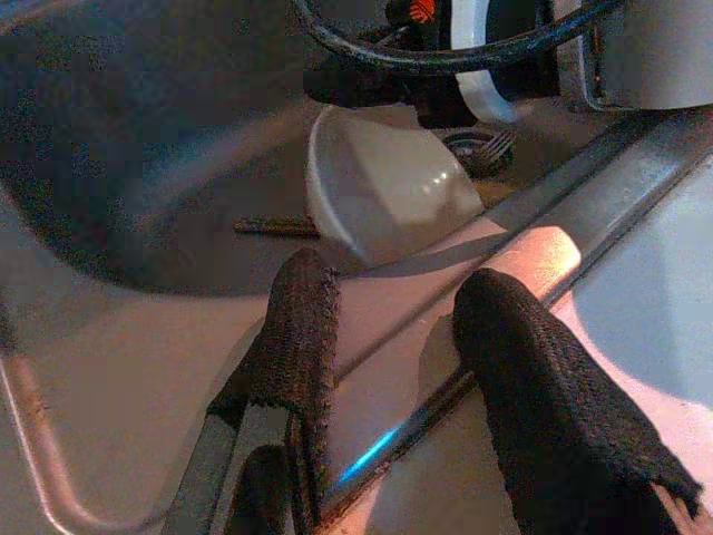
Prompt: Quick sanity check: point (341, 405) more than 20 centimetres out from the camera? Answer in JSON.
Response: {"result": false}

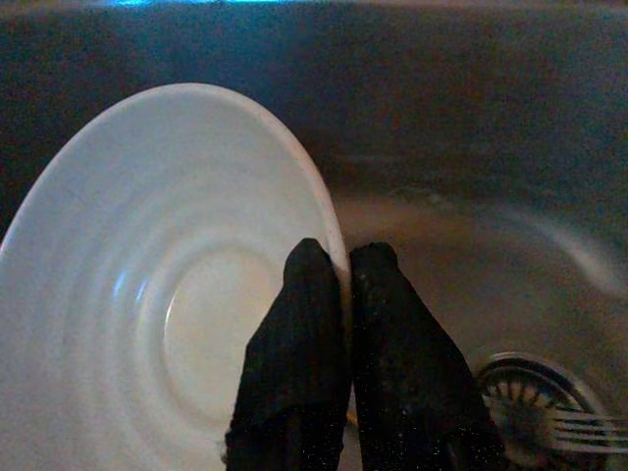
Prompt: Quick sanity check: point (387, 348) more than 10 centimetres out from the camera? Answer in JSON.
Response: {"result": false}

